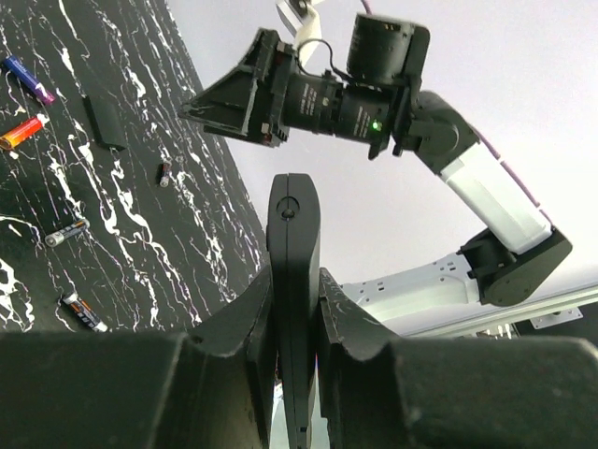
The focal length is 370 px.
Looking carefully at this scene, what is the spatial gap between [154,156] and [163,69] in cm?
20.5

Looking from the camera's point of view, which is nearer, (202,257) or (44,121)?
(44,121)

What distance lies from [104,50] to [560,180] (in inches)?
34.02

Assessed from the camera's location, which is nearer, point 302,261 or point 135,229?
point 302,261

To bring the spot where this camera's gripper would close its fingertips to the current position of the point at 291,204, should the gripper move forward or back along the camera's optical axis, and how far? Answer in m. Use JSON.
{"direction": "back", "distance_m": 0.055}

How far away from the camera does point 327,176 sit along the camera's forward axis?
831 millimetres

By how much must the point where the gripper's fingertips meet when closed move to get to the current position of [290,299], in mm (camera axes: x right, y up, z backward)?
(-1, 1, 55)

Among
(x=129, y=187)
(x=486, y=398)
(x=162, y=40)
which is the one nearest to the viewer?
(x=486, y=398)

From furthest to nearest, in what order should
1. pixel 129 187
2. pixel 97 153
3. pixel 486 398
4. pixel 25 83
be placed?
pixel 129 187
pixel 97 153
pixel 25 83
pixel 486 398

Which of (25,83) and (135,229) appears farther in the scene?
(135,229)

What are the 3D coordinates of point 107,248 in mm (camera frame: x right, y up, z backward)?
(-186, -20, -349)

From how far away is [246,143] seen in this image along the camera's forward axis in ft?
2.68

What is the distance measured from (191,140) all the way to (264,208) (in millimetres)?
269

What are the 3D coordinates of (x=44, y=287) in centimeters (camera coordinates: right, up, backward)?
(-19.4, -4.5, -27.4)

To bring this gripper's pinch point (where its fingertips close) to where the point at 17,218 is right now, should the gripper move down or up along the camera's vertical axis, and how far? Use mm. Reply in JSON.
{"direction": "up", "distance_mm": 26}

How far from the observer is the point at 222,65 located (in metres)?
0.80

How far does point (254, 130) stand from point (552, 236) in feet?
1.25

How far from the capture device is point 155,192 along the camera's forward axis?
45.7cm

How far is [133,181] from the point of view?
421 millimetres

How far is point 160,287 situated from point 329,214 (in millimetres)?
511

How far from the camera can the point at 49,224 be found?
0.30 meters

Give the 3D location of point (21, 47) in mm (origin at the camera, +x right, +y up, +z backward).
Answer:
(-255, 166, -331)

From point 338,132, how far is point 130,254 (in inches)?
9.87

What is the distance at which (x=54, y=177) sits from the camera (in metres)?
0.32

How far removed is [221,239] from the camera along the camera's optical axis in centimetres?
59.3

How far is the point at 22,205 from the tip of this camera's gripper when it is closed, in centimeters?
25.2

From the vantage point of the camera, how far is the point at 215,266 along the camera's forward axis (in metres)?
0.54
